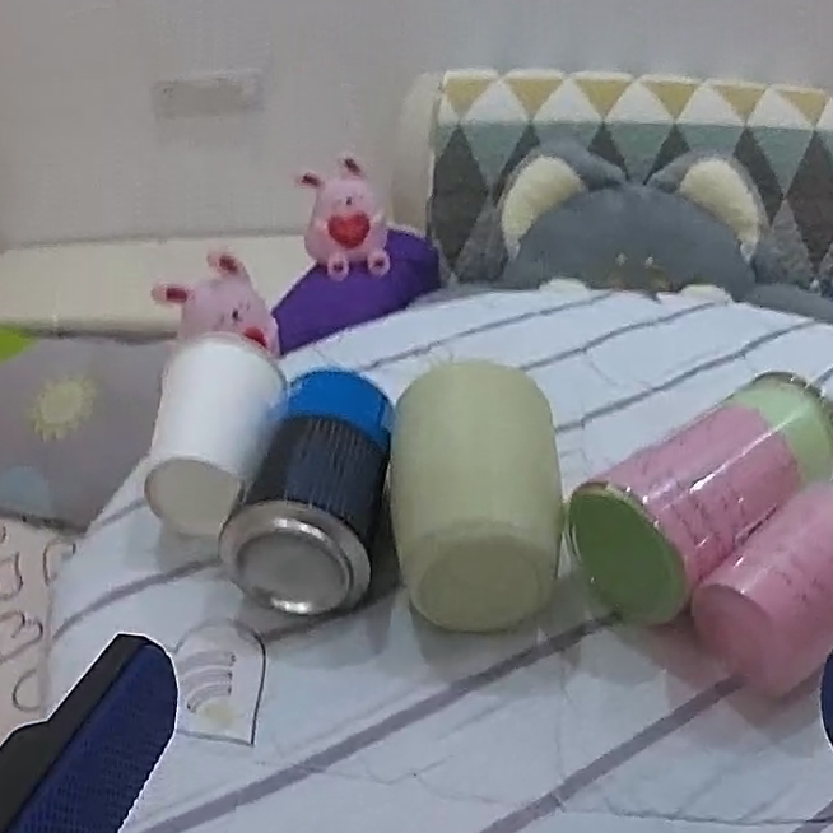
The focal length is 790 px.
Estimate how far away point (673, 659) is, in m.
0.296
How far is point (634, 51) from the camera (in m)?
1.180
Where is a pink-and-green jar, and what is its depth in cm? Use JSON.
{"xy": [702, 496], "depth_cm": 29.7}
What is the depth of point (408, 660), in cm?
29.9
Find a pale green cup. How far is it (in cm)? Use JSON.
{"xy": [477, 508], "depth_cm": 29.1}
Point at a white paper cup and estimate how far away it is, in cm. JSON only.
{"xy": [206, 436], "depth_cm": 34.4}
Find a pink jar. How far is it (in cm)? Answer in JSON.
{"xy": [792, 589], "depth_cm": 25.8}
